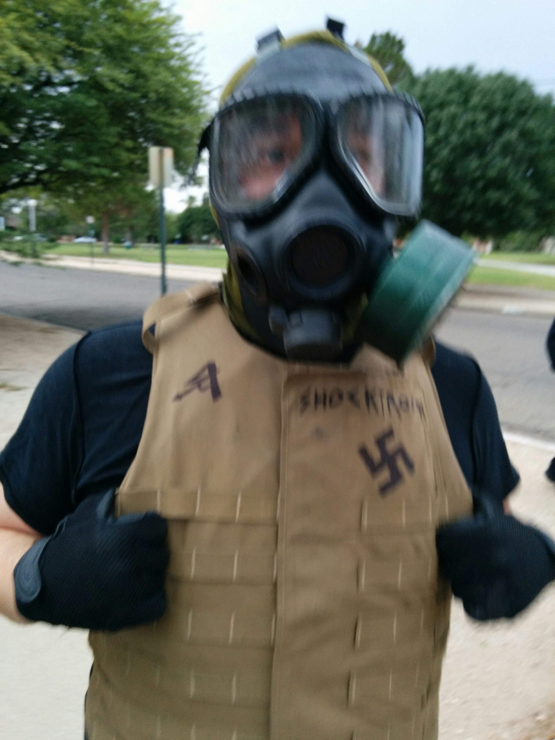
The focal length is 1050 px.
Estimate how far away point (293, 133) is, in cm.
88.4
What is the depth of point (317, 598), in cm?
84.6
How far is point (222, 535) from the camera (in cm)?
85.0
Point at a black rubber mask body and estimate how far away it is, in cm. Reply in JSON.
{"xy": [309, 223], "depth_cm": 84.1}
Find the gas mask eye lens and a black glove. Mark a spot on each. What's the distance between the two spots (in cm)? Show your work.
Gas mask eye lens: pixel (260, 150), depth ~ 89.8 cm
Black glove: pixel (96, 570), depth ~ 82.7 cm
Gap in the image plane ~ 36.7 cm
Depth gap = 89.8 - 82.7 = 7.1 cm
Straight-line distance = sqrt(gap in the image plane**2 + depth gap**2) = sqrt(36.7**2 + 7.1**2) = 37.4 cm
